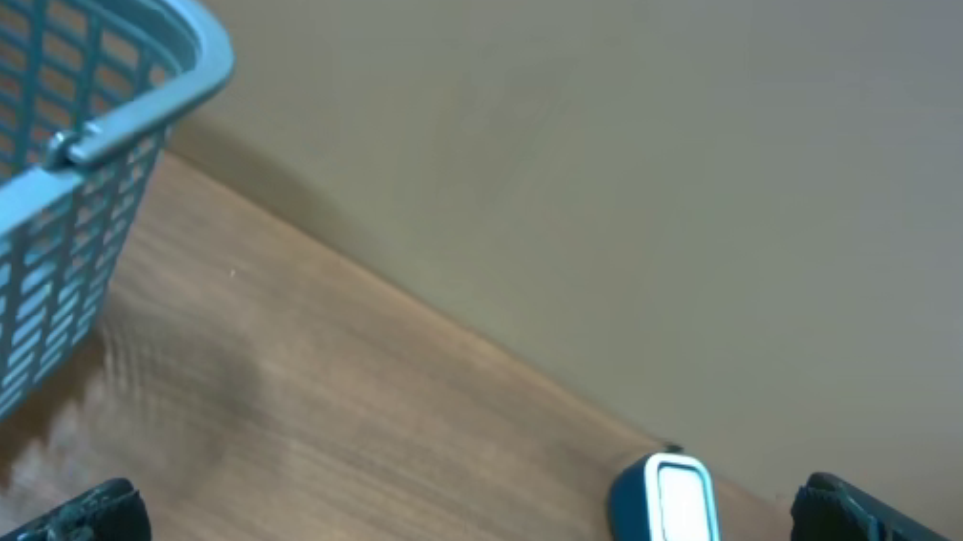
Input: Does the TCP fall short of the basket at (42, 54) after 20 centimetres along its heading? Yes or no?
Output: Yes
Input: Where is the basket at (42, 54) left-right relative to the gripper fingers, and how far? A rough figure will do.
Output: Best guess: 28 centimetres left.
